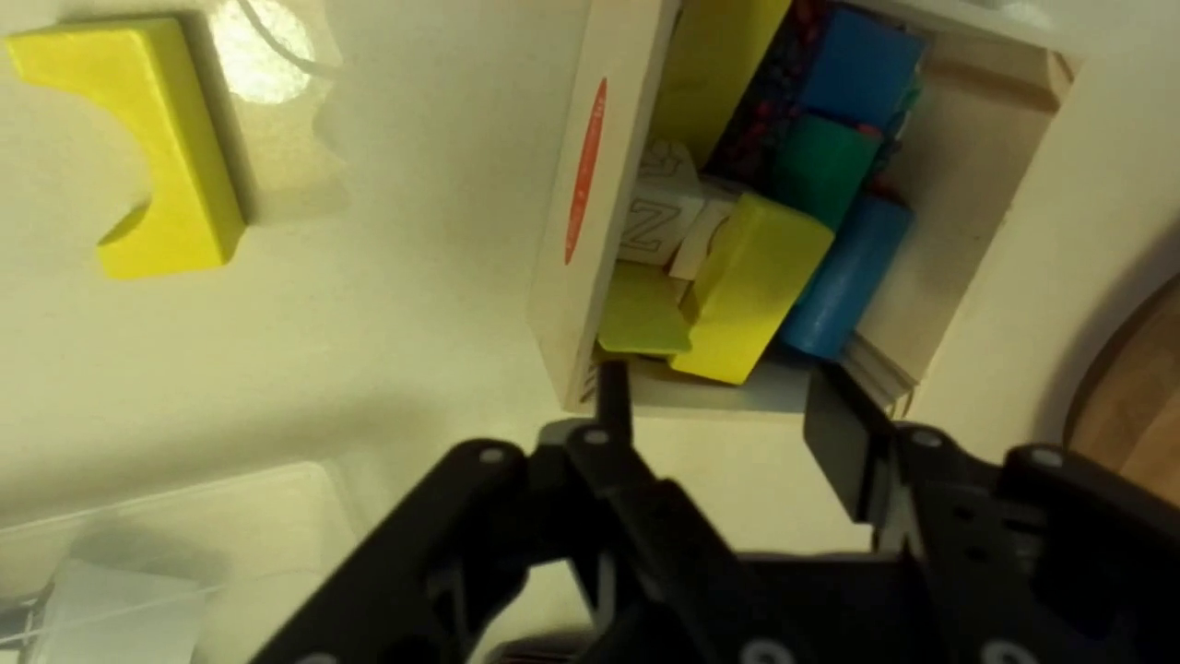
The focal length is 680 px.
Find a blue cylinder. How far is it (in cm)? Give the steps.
Location: (821, 321)
Opposite edges: (803, 352), (889, 201)
Apparent size = √((889 - 803)² + (352 - 201)²) = 174 px
True size ≈ 5.9 cm
Distance from the camera = focal length × true size / apparent size = 680 × 5.9 / 174 = 23.1 cm
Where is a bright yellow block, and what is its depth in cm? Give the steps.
Location: (772, 245)
Opposite edges: (696, 374), (792, 209)
Apparent size = √((792 - 696)² + (374 - 209)²) = 191 px
True size ≈ 5.9 cm
Distance from the camera = focal length × true size / apparent size = 680 × 5.9 / 191 = 21.0 cm
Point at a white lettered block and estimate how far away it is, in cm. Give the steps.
Location: (666, 201)
Opposite edges: (651, 264), (681, 145)
Apparent size = √((681 - 651)² + (264 - 145)²) = 123 px
True size ≈ 3.7 cm
Distance from the camera = focal length × true size / apparent size = 680 × 3.7 / 123 = 20.5 cm
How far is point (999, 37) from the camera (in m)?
0.198
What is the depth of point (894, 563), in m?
0.096
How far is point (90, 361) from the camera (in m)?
0.218
